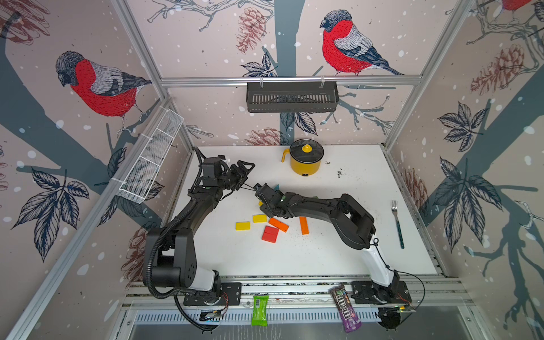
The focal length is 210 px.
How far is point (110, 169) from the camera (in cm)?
70.3
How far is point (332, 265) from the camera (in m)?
0.815
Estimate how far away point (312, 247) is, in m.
0.858
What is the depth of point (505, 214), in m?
0.589
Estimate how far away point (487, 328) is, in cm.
68.6
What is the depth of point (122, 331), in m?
0.687
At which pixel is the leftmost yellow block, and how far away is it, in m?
(243, 225), 0.920 m
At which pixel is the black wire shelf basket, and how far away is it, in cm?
(278, 97), 107.5 cm
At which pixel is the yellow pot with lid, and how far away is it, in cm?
(305, 156), 104.4 cm
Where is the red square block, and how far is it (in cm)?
(270, 234), 90.7 cm
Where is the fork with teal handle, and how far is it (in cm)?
(394, 203), 96.2 cm
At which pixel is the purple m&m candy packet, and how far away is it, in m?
(351, 322), 0.682 m
